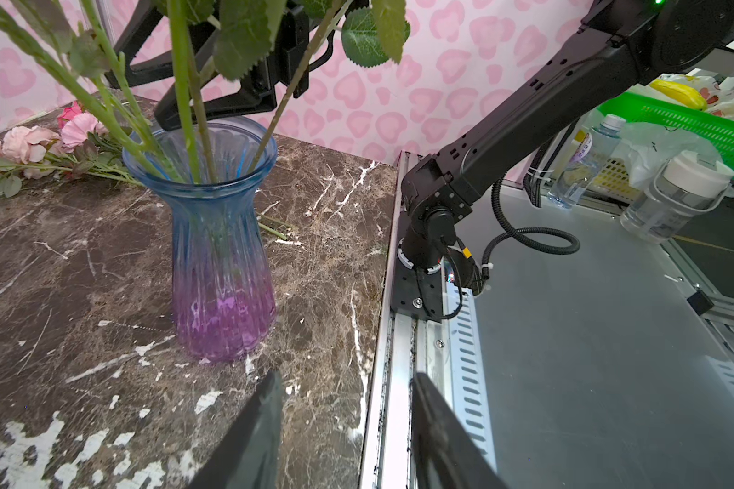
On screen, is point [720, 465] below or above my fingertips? Point [720, 465] appears below the fingertips in the picture.
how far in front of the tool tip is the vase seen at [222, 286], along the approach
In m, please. About 0.151 m.
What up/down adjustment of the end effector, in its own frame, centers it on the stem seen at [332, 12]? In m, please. The up/down offset of the stem seen at [332, 12] from the tool axis, in the gripper's frame, is 0.101 m up.
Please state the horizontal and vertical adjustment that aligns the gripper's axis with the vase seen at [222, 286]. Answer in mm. Shift 107 mm to the left and 86 mm down.
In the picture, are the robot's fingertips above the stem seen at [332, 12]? No.
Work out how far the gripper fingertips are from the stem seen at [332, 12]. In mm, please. 146 mm from the fingertips.
